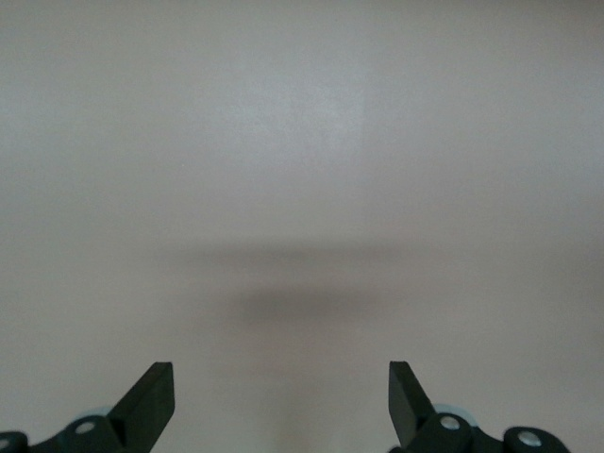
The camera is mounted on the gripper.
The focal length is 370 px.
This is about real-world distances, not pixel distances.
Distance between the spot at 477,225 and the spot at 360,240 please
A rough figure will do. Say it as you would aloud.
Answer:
eighteen centimetres
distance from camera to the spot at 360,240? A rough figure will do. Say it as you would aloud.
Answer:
fifty-eight centimetres
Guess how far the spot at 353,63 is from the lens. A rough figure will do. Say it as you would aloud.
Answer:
fifty-four centimetres
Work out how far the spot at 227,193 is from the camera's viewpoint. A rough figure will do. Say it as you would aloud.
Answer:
fifty-seven centimetres
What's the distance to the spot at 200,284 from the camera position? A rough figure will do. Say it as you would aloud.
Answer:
fifty-nine centimetres
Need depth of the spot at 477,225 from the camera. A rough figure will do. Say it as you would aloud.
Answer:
fifty-seven centimetres
